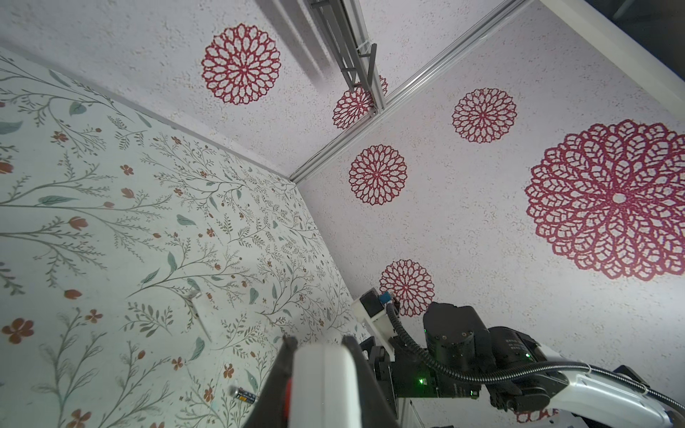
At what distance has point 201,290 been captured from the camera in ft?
1.100

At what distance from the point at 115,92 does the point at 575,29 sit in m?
1.162

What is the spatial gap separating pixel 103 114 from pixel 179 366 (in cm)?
35.4

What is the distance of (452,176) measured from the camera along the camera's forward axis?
77.4cm

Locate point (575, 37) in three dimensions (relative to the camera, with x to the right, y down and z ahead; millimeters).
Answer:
(735, -470, 694)

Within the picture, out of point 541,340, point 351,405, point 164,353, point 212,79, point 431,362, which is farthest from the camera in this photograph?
point 541,340

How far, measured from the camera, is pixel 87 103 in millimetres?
345

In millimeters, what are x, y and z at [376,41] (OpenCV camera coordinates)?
(141, -415, 623)

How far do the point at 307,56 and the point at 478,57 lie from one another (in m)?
0.600

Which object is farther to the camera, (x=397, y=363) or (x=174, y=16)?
(x=174, y=16)

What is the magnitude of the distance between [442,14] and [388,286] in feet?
2.532

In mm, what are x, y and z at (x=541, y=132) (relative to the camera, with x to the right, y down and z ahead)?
(643, -217, 698)

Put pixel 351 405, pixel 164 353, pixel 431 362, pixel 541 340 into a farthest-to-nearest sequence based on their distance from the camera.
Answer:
pixel 541 340 > pixel 431 362 > pixel 164 353 > pixel 351 405

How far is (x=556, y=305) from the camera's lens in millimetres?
648

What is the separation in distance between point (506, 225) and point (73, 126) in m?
0.965

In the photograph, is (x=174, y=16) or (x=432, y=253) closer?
(x=174, y=16)

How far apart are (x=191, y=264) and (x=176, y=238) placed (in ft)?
0.134

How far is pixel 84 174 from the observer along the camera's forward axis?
28.8 centimetres

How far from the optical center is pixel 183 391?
25.5 cm

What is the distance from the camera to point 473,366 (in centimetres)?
29.3

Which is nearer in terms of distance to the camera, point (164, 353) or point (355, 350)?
point (355, 350)

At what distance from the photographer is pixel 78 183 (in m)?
0.275

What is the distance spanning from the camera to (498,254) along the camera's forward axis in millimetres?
707
